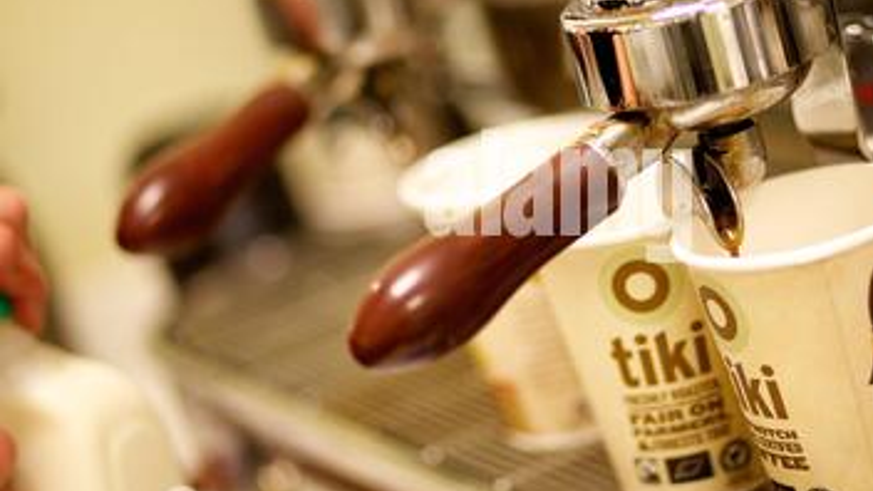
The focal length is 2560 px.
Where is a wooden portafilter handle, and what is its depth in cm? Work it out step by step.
Position in the image: (482, 261)
Endpoints: (353, 355), (611, 162)
Span in the image = √((611 − 353)² + (355 − 162)²) = 322 px
Real span ≈ 9.8 cm
Depth = focal length × real span ÷ span in the image = 2560 × 9.8 ÷ 322 = 77.9 cm
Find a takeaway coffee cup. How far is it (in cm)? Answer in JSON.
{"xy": [837, 348], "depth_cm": 78.8}
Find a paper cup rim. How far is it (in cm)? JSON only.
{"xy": [829, 244], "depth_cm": 77.5}
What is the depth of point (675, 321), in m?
0.863
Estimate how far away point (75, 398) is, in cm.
94.5
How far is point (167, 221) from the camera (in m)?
0.971
